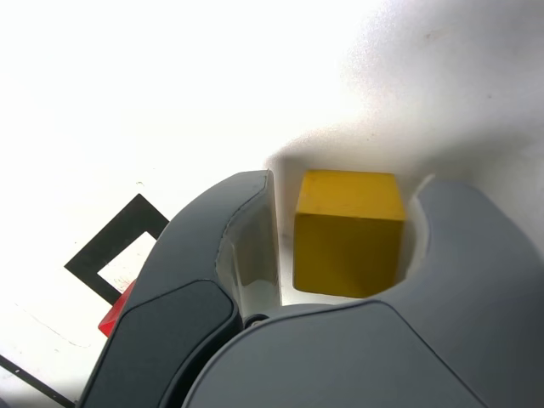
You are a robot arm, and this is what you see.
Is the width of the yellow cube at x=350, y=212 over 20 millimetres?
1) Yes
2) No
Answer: 1) Yes
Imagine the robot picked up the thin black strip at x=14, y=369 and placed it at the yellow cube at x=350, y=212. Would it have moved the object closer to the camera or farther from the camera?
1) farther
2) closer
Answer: 2) closer
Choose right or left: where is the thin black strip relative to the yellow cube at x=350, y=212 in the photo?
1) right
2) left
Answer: 2) left
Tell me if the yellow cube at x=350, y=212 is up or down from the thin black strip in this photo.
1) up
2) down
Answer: 1) up
